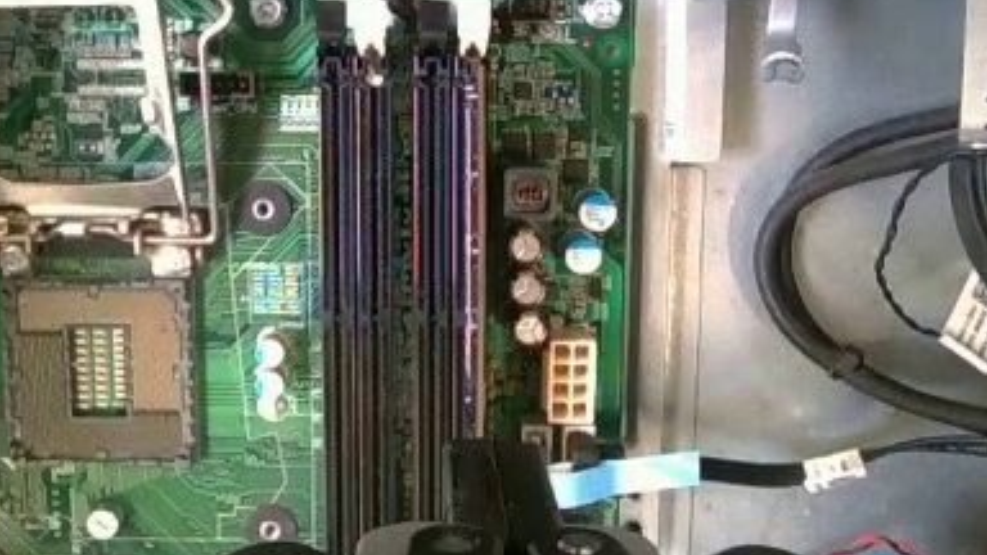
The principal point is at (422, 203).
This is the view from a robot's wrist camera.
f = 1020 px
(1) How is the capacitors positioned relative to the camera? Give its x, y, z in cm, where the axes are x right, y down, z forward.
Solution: (2.2, 1.0, 21.4)
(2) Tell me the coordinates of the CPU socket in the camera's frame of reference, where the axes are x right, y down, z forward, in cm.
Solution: (-7.3, 3.2, 22.8)
